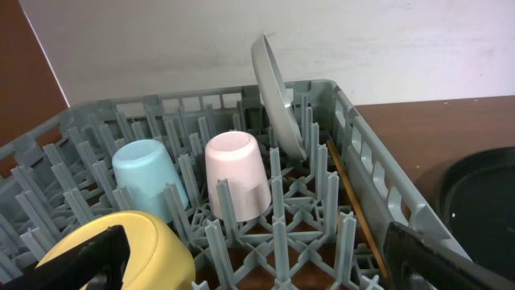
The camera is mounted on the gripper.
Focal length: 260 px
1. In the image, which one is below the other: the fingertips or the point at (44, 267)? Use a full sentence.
In the image, the point at (44, 267) is below the fingertips.
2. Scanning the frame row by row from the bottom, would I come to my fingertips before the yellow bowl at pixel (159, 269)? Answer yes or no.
No.
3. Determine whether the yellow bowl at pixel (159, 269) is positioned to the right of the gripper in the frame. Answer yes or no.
no
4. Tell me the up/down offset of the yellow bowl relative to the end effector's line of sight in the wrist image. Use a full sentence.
According to the wrist camera, the yellow bowl sits relative to the claw's center line at 90 mm down.
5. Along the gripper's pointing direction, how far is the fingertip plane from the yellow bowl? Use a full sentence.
The fingertips would draw even with the yellow bowl after a forward move of 57 mm.
